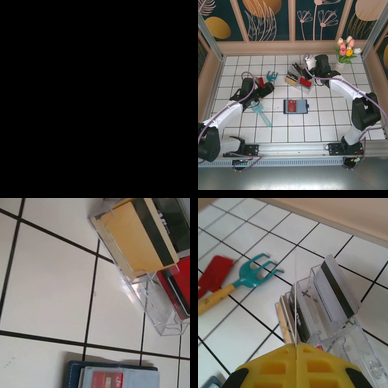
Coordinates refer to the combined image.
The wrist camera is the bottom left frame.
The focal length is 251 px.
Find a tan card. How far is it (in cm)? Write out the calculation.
Pixel: (139, 234)
Opposite edges: (117, 201), (150, 273)
Size in the image = √((150 − 117)² + (273 − 201)²) = 79 px
Physical size ≈ 9.0 cm
Distance = focal length × physical size / size in the image = 251 × 9.0 / 79 = 28.6 cm
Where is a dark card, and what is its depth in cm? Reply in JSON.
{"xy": [167, 207], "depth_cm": 25.7}
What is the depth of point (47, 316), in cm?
23.3
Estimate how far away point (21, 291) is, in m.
0.218
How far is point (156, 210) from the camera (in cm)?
24.7
